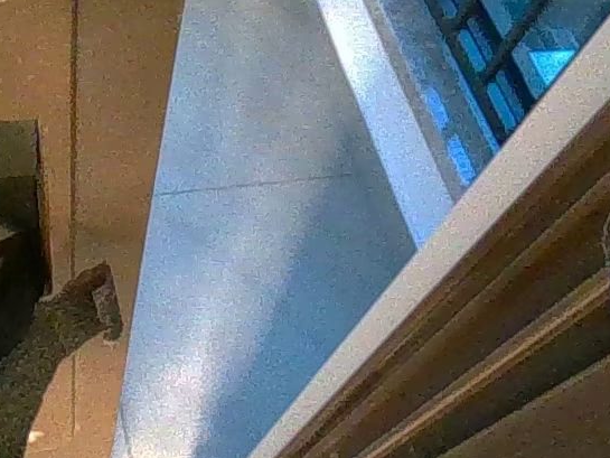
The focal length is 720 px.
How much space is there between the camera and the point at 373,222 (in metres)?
1.519

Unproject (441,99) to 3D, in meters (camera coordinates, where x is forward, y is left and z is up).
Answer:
(1.395, -0.261, 0.246)

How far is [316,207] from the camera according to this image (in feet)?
4.915

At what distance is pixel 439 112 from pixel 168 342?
658mm

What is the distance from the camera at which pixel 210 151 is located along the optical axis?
1488mm

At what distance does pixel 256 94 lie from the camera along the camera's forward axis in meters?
1.591

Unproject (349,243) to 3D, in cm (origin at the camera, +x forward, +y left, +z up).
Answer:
(147.8, -9.3, -3.0)

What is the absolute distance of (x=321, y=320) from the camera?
1381 mm

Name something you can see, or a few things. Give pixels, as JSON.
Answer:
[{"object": "jamb", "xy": [571, 357]}]

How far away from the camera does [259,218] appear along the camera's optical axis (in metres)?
1.448

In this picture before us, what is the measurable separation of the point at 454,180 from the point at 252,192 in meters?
0.406

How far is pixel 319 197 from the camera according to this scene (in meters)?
1.512

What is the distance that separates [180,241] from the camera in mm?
1376
